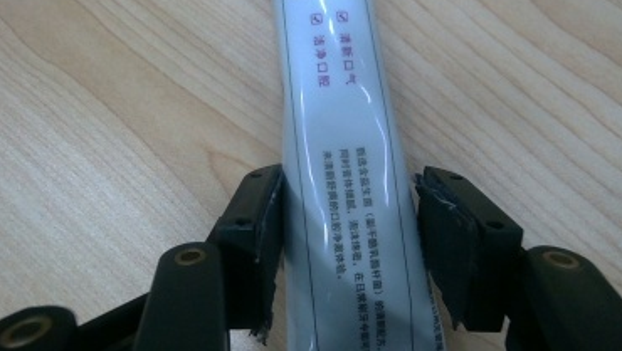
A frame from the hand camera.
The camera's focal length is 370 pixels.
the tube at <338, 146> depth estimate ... 83 mm
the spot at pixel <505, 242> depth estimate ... 67 mm
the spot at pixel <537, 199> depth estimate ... 113 mm
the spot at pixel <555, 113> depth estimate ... 118 mm
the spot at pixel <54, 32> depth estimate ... 125 mm
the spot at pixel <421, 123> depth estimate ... 118 mm
